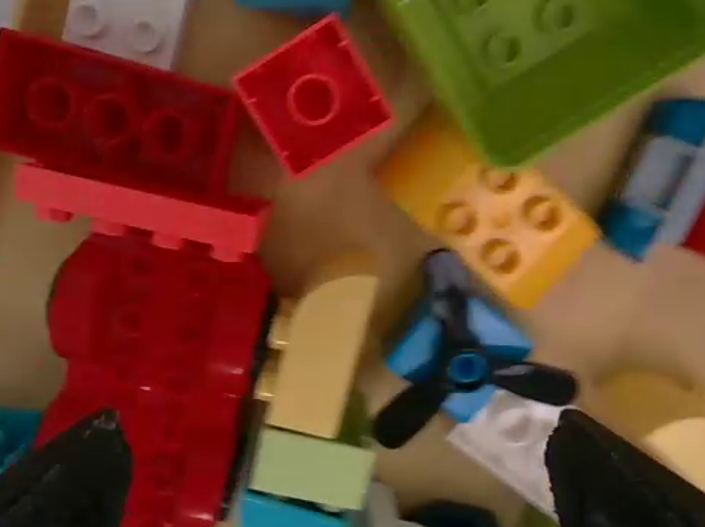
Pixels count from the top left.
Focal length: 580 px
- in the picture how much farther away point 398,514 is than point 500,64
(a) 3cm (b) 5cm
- b
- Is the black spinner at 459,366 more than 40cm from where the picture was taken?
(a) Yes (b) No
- b
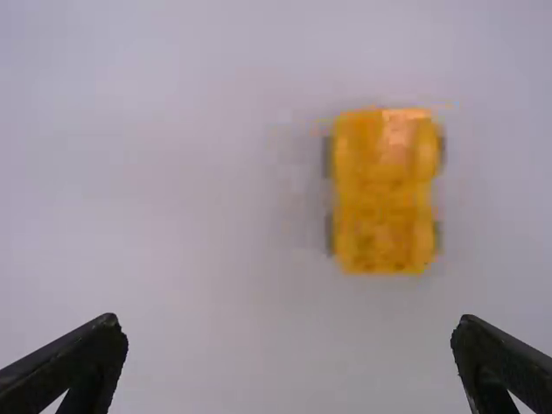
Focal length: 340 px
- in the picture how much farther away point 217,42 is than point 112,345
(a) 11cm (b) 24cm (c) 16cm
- a
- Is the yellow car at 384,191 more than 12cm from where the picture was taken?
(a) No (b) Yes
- b
